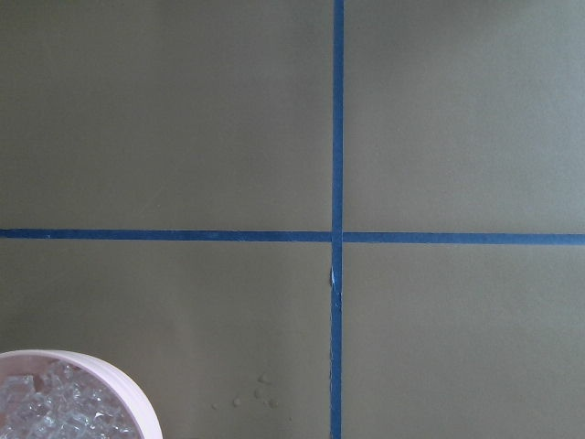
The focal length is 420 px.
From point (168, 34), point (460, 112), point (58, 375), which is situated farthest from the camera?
point (168, 34)

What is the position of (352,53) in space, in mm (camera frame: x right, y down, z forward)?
(59, -166, 426)

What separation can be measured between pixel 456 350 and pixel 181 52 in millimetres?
400

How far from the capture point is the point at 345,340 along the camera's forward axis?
15.69 inches

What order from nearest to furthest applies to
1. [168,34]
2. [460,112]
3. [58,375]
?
[58,375] → [460,112] → [168,34]

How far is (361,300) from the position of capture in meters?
0.401

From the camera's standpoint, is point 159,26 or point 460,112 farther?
point 159,26

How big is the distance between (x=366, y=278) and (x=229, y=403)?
17.6 cm

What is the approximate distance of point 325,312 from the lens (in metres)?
0.402

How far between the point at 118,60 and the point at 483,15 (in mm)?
376

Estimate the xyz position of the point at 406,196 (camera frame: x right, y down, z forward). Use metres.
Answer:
(0.109, -0.021, 0.408)

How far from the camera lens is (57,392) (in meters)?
0.370

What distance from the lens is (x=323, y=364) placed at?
1.304ft

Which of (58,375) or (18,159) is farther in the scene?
(18,159)

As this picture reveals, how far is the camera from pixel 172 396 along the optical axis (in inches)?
15.87

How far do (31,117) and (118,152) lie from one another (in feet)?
0.340

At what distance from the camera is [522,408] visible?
15.07 inches

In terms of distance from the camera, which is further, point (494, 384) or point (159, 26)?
point (159, 26)

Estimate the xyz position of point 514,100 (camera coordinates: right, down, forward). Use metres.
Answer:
(0.215, -0.115, 0.411)

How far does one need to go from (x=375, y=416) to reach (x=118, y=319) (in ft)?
0.859

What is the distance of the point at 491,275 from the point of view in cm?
39.6

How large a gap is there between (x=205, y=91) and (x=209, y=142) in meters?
0.053

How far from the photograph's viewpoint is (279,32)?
0.433 metres
